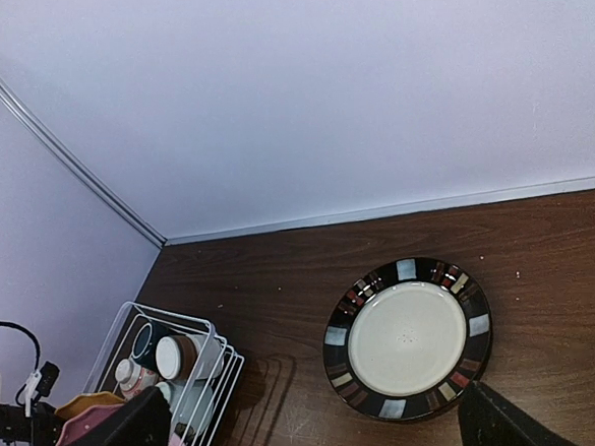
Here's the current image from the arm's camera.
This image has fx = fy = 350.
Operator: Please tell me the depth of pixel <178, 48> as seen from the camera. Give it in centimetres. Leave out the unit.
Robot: 46.0
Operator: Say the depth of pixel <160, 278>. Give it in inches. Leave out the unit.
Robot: 33.4
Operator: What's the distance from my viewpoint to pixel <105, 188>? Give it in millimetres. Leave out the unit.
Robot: 867
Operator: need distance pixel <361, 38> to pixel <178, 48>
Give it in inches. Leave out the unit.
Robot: 10.8
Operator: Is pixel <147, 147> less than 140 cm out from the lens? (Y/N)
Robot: Y
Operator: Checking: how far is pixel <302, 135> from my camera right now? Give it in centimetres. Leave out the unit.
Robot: 53.4
